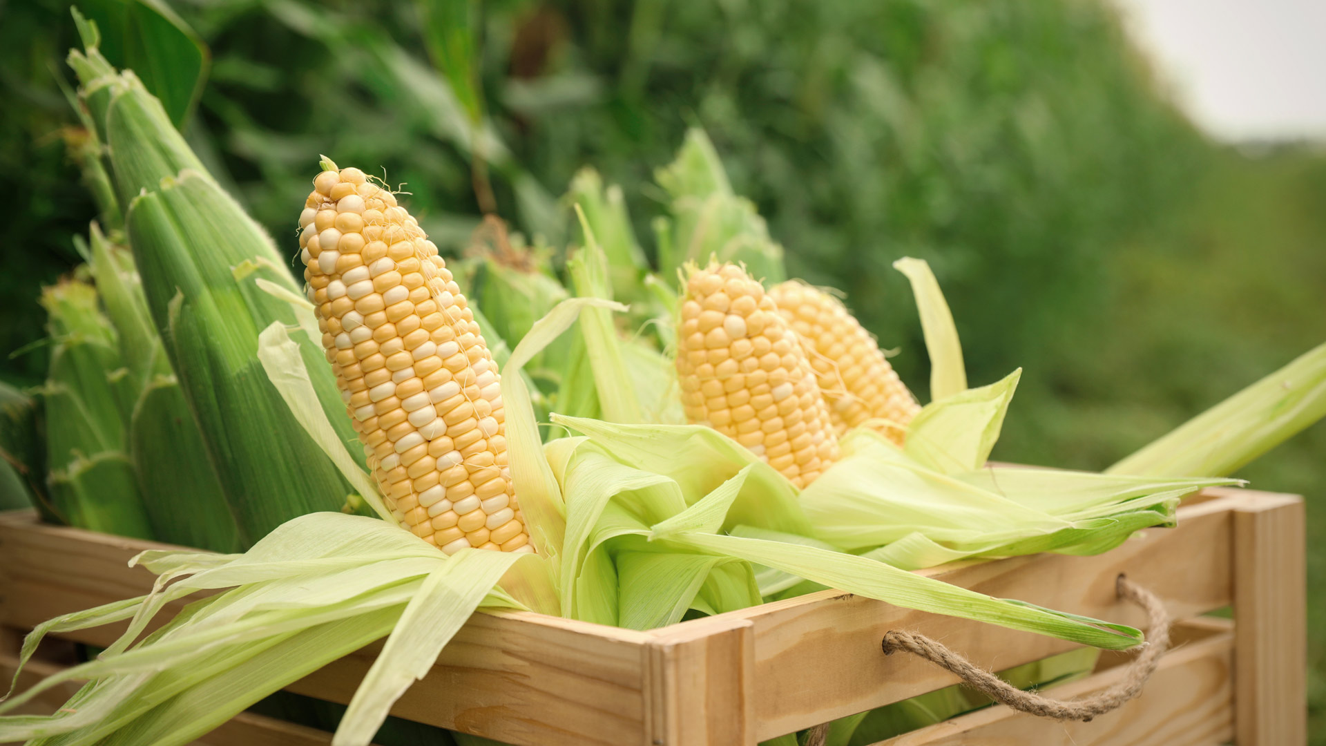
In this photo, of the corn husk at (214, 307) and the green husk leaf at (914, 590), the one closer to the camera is the green husk leaf.
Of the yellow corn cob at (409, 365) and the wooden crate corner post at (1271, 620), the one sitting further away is the wooden crate corner post.
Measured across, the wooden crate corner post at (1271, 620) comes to 0.04 meters.
